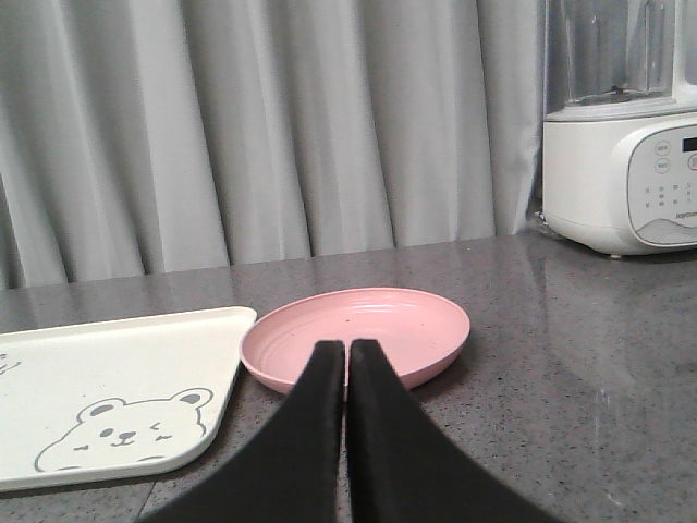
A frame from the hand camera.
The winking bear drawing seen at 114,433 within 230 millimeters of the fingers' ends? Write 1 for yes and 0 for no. 0
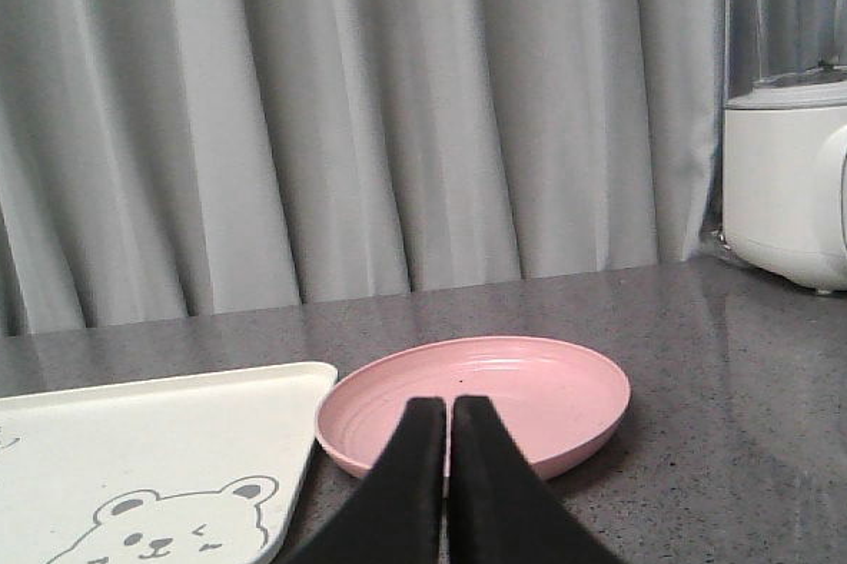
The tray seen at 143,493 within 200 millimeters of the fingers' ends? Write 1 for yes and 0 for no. 0
